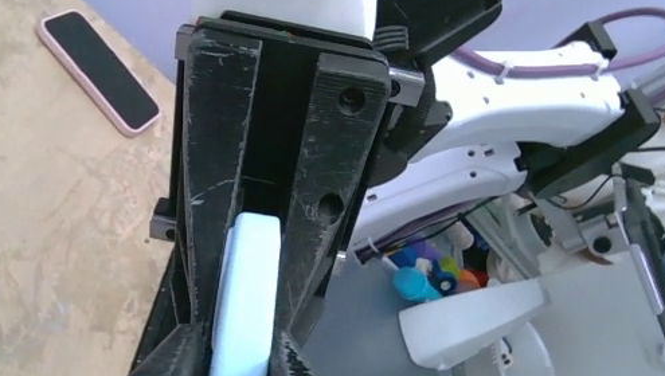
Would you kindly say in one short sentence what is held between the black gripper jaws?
A pale, light-blue block-like object is between the black gripper jaws.
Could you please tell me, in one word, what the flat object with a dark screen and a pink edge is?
Phone
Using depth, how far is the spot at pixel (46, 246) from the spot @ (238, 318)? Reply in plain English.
Around 0.42m.
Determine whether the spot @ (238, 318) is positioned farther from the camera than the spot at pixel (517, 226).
no
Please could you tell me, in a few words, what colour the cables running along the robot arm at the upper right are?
Purple
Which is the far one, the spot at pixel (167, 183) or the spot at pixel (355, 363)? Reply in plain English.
That's the spot at pixel (355, 363).
